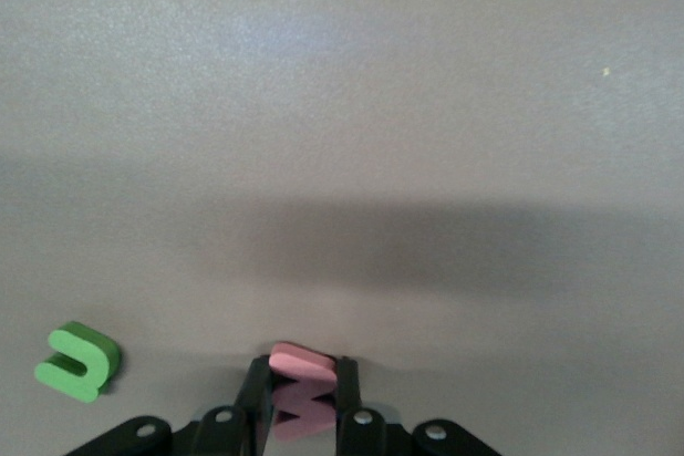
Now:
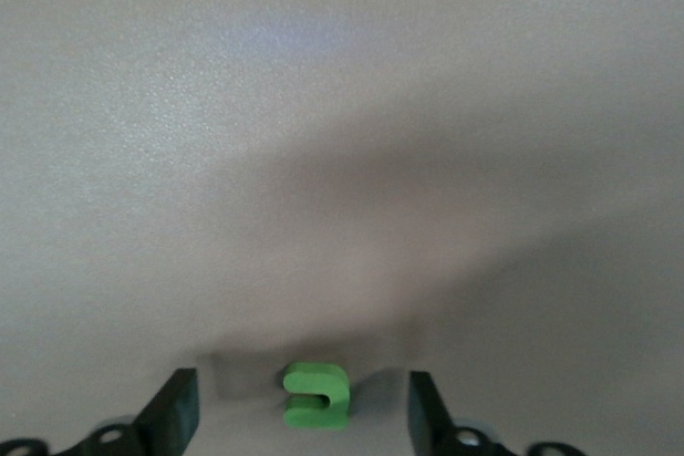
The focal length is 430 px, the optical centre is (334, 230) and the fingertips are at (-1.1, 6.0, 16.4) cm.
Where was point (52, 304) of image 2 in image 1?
out of view
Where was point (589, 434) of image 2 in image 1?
out of view
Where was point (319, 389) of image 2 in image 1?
[81, 356]
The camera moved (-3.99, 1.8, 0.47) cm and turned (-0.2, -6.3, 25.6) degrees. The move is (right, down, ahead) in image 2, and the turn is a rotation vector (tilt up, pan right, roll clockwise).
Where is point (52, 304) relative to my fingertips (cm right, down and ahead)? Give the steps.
Same point in image 1: out of view, so can't triangulate
Estimated depth ~ 15.8 cm
Right of the camera ~ -10.5 cm
Down from the camera ~ 2.8 cm
Offset = (right, down, depth) - fingertips = (-10.5, 2.8, 15.8) - (-1.1, 6.0, 16.4) = (-9.4, -3.2, -0.6) cm
Between the fingers? no
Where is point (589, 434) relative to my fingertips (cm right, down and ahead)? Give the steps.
Same point in image 1: out of view, so can't triangulate
Estimated depth ~ 16.4 cm
Right of the camera = (x - centre x) * depth / focal length = (589 - 334) * 16.4 / 430 = 9.7 cm
Down from the camera = (y - centre y) * depth / focal length = (434 - 230) * 16.4 / 430 = 7.8 cm
Offset = (right, down, depth) - fingertips = (9.7, 7.8, 16.4) - (-1.1, 6.0, 16.4) = (10.8, 1.8, 0.0) cm
Between the fingers? no
